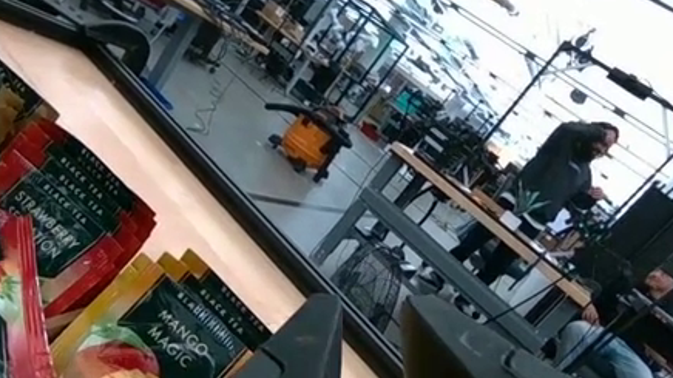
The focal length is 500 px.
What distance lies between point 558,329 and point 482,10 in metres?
2.620

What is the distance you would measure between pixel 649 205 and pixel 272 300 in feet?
9.020

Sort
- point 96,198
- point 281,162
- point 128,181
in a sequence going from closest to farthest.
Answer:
point 96,198 → point 128,181 → point 281,162

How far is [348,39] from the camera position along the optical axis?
4.455 m

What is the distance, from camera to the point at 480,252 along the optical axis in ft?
9.282

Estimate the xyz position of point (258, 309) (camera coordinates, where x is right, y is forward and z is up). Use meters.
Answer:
(-0.057, 0.359, -0.088)

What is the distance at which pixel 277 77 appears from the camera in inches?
177.65

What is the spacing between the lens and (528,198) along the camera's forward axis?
8.530 ft

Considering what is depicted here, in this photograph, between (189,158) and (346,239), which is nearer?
(189,158)

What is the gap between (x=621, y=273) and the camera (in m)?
2.547

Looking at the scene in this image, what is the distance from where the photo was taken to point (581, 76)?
359.0 cm

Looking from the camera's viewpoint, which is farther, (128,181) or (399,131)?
(399,131)

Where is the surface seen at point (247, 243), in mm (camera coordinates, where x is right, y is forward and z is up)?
(-80, 441, -48)

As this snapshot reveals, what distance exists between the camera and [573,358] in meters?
2.555

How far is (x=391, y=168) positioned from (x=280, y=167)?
1300mm

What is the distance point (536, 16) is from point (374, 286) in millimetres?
2732

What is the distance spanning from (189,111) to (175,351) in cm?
345.1

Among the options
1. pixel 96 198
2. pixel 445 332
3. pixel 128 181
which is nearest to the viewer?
pixel 445 332

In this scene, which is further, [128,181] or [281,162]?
[281,162]

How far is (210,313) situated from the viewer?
19.0cm

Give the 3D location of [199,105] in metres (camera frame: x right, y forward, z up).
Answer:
(-1.009, 3.677, 0.609)

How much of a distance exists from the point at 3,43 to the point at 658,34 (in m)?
3.927

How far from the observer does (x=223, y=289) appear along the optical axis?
7.81 inches
